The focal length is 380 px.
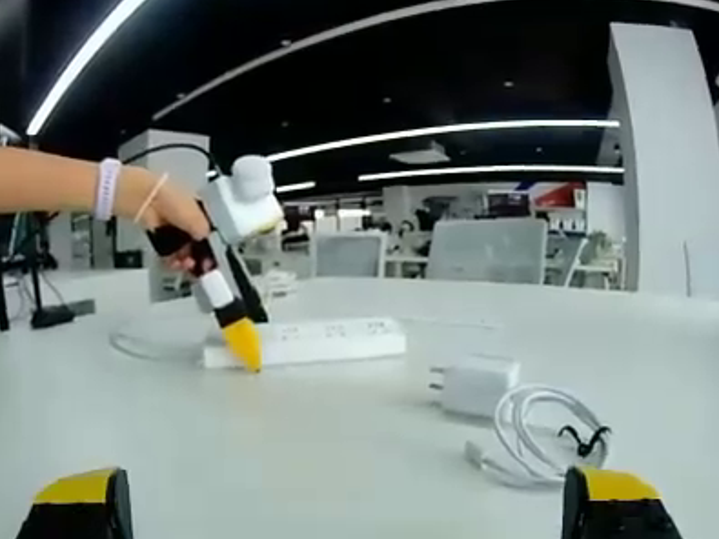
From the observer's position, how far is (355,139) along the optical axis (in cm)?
479.7

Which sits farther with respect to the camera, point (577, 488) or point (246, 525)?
point (246, 525)

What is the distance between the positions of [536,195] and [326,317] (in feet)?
15.105

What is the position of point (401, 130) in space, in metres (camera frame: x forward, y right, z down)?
(4.671, 0.534, -1.779)

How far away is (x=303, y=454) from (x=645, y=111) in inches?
123.37

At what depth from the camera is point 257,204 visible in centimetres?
36.8

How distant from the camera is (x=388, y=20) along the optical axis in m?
2.647

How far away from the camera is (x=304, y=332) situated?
398 mm

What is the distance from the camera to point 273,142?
5014 millimetres

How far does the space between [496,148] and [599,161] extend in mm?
1422

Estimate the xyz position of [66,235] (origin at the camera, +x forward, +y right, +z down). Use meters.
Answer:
(4.694, -4.500, -0.650)

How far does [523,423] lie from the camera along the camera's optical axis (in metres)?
0.179

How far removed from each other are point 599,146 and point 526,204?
1.355 metres

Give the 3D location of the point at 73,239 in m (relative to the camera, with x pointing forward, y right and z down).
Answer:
(4.763, -4.390, -0.587)

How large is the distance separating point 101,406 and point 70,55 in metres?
3.703

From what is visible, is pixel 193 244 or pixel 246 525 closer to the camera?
pixel 246 525

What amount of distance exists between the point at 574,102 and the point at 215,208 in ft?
14.428

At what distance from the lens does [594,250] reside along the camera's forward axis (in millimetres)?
2124

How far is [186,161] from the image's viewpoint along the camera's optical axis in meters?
4.468

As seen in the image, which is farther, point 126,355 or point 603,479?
point 126,355

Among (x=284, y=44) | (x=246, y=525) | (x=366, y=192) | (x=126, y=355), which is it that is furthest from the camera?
(x=366, y=192)

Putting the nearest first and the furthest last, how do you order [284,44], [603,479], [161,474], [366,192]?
[603,479] < [161,474] < [284,44] < [366,192]

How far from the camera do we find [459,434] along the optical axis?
0.725 feet
